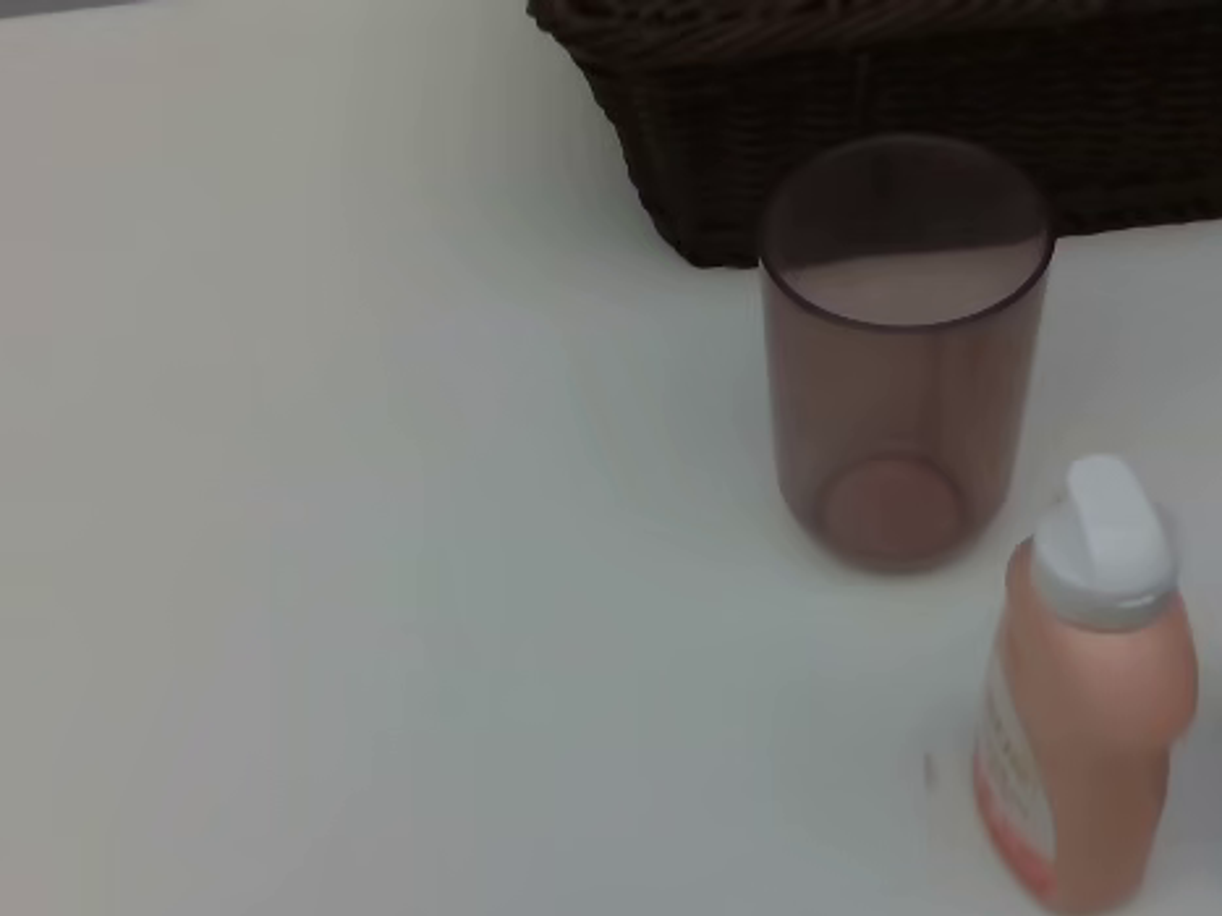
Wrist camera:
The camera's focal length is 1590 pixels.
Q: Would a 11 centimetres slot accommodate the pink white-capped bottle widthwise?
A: yes
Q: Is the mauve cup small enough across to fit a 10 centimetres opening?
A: yes
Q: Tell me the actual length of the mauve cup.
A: 11.6 centimetres
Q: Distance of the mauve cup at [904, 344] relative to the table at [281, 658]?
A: 19.3 centimetres
